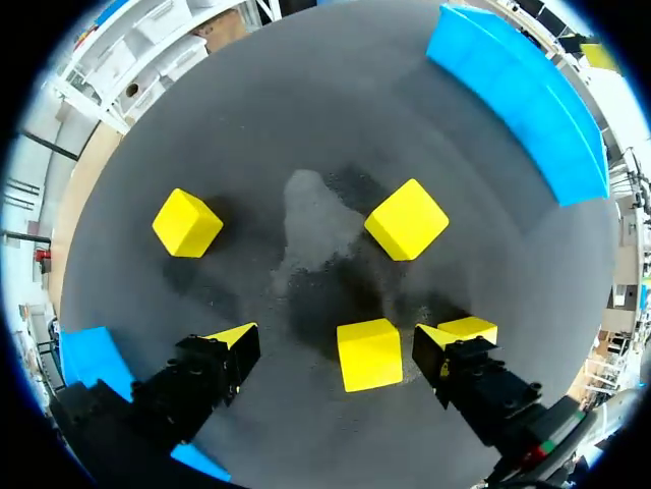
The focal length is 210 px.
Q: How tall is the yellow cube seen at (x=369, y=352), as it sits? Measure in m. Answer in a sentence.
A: In this pose, the height of the yellow cube seen at (x=369, y=352) is 0.032 m.
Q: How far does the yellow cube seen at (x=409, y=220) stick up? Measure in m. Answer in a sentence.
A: As it sits, the yellow cube seen at (x=409, y=220) is 0.031 m tall.
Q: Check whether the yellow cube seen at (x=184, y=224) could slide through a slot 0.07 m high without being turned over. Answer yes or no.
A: yes
